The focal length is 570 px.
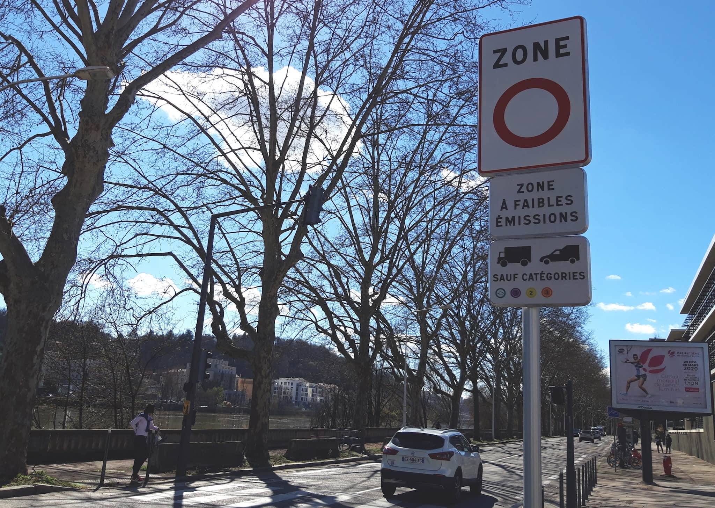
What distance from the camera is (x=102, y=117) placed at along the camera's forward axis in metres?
13.1

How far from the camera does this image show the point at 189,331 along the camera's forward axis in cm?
2797

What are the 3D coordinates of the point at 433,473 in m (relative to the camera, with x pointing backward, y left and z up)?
(-13.41, -1.78, -5.13)

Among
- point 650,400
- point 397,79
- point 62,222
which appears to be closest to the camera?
point 62,222

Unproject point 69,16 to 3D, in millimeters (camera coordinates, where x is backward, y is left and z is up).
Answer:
(-14977, 7524, 6194)

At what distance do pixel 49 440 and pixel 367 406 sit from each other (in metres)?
28.4

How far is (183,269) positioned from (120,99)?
9369 millimetres

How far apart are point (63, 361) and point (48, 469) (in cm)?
918

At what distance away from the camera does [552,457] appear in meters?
34.8

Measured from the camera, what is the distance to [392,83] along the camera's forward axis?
76.5 ft

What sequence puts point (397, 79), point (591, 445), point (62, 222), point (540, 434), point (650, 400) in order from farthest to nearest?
point (591, 445)
point (650, 400)
point (397, 79)
point (62, 222)
point (540, 434)

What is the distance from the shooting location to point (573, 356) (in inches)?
2680

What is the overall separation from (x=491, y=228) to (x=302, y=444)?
2052cm

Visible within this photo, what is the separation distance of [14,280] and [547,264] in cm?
1244

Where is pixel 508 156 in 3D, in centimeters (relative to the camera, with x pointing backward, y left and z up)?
(-287, -75, 49)

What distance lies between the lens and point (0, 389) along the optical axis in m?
11.4

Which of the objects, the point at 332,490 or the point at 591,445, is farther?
the point at 591,445

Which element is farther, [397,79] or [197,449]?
[397,79]

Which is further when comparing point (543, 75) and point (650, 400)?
point (650, 400)

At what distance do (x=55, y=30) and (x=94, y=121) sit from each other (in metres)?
4.39

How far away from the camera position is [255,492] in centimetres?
1296

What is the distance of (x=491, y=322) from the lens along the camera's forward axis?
51250 millimetres

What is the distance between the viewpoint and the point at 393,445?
14.0m
